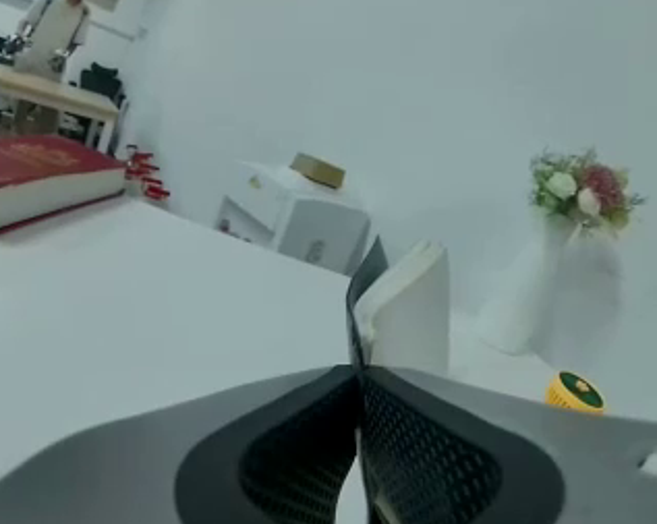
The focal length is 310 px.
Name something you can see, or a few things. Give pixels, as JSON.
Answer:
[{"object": "notebook", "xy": [403, 297]}]

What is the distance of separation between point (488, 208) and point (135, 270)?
2.271 ft

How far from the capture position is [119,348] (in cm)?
22.0

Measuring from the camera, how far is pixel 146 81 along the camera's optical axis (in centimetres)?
278.4

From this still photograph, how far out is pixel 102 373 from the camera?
0.193 metres

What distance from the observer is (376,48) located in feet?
2.905

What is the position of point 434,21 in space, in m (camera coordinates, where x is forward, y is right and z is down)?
(0.739, 0.312, -0.723)

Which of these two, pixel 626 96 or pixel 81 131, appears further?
pixel 81 131

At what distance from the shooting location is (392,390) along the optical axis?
0.094 meters

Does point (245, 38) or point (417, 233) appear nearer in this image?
point (417, 233)

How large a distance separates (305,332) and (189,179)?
1.710 meters

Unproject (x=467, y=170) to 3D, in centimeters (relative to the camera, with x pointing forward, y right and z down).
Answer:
(70.0, 34.2, -21.9)

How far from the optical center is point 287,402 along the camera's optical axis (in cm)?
8.7

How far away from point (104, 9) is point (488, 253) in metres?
5.369

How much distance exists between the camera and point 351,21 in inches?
37.80

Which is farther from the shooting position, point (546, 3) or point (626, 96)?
point (546, 3)

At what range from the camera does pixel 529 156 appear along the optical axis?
0.598 m

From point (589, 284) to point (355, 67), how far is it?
3.135 feet
